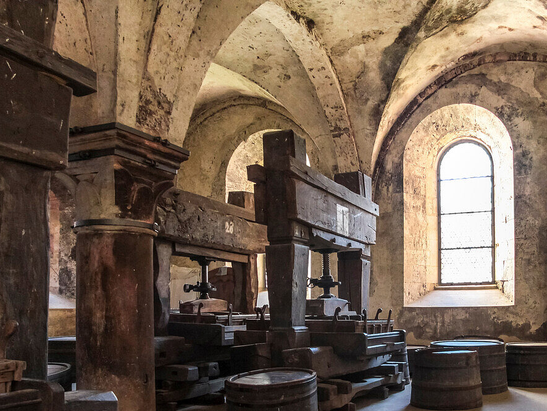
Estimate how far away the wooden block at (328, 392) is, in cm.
482.0
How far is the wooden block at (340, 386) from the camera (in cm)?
514.1
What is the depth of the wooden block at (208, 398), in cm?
596.5
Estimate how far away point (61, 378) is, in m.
4.445
